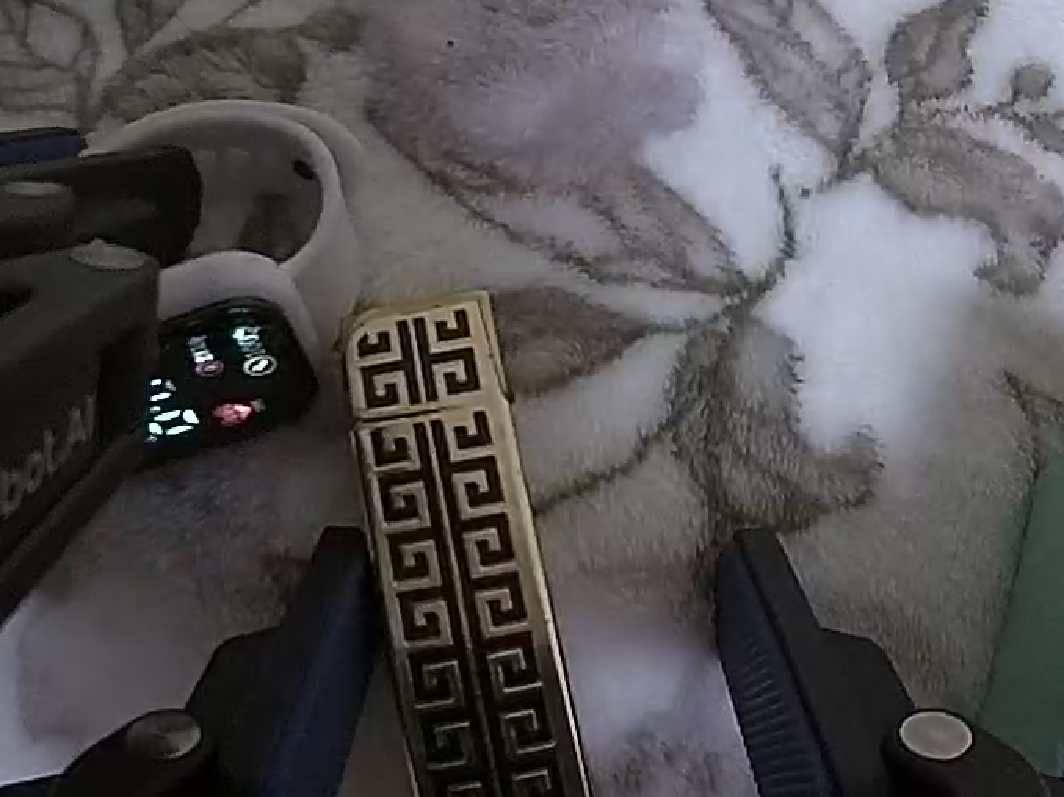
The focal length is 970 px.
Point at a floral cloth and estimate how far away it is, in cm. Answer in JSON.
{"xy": [881, 77], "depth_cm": 15.7}
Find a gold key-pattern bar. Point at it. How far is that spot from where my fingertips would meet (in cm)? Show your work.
Where the fingertips would meet: at (546, 568), depth ~ 12.9 cm
Gold key-pattern bar: at (499, 771), depth ~ 10.1 cm
Ahead = object depth - fingertip depth = 10.1 - 12.9 = -2.8 cm
Right of the fingertips ~ -0.6 cm
Down from the fingertips ~ 1.7 cm
Straight-line distance = sqrt(ahead**2 + right**2 + down**2) = sqrt((-2.8)**2 + (-0.6)**2 + 1.7**2) = 3.3 cm
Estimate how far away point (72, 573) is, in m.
0.123
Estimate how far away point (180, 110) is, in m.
0.143
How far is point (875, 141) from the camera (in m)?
0.151
